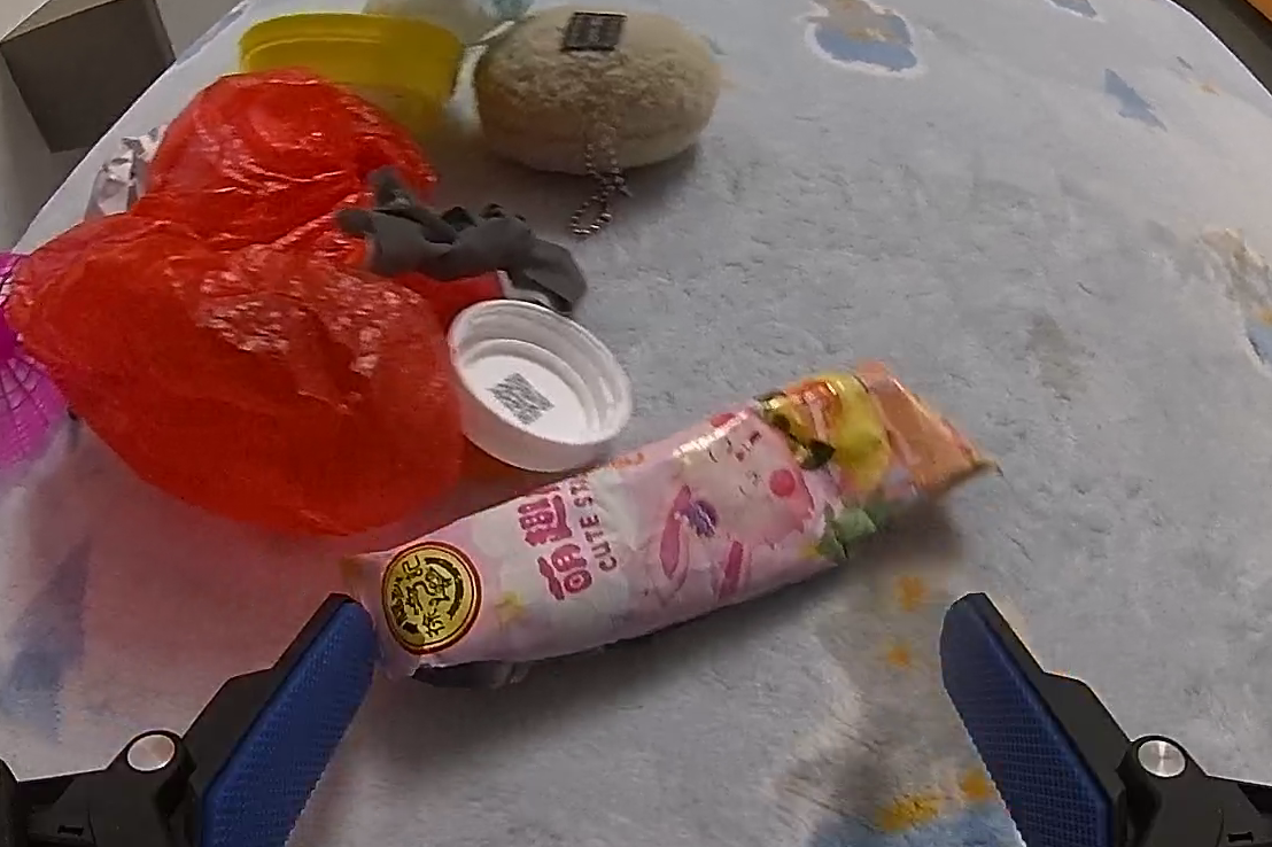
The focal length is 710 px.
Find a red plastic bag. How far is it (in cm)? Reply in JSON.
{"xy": [210, 327], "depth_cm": 9.2}
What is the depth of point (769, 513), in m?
0.130
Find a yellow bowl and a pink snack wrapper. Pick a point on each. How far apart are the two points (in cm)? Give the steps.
Yellow bowl: pixel (402, 62), depth ≈ 16.6 cm
Pink snack wrapper: pixel (759, 498), depth ≈ 13.0 cm
Difference across the image ≈ 14.4 cm
Depth difference = 16.6 - 13.0 = 3.6 cm
Straight-line distance = √(difference across the image² + depth difference²) = √(14.4² + 3.6²) = 14.8 cm
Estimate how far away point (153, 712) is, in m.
0.115
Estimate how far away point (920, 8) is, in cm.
30.3
